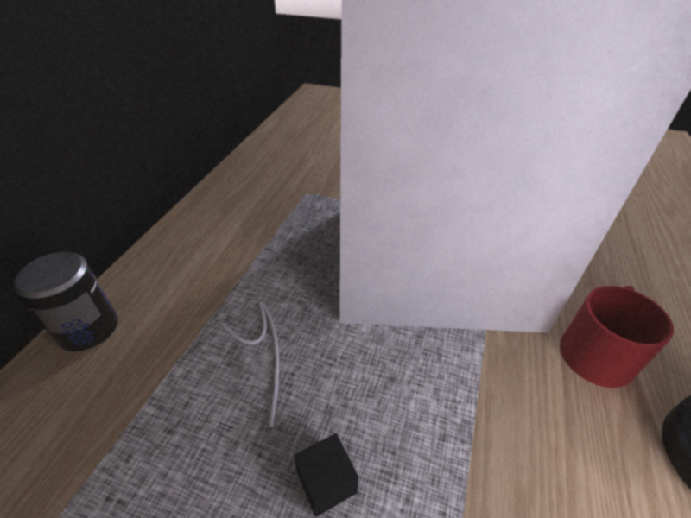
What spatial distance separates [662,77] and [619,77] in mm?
33

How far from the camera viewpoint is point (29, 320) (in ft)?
1.971

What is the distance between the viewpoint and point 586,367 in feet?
1.591

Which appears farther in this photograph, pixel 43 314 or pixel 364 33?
pixel 43 314

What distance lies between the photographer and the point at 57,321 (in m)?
0.468

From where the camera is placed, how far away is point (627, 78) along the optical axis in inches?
12.71

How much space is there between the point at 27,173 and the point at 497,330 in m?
0.672

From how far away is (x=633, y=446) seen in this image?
43.6cm

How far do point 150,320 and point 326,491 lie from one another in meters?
0.338

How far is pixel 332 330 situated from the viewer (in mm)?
544

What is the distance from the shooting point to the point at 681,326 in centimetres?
55.6

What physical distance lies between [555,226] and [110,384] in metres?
0.535

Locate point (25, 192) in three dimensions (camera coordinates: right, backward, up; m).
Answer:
(-0.438, -0.555, 0.092)

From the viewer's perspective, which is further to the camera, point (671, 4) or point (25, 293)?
point (25, 293)

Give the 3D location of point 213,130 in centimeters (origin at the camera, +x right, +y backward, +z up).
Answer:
(-30.8, -94.8, 30.0)

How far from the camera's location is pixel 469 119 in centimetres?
35.2

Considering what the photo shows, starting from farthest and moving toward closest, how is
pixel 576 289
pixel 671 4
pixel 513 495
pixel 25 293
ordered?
pixel 576 289
pixel 25 293
pixel 513 495
pixel 671 4
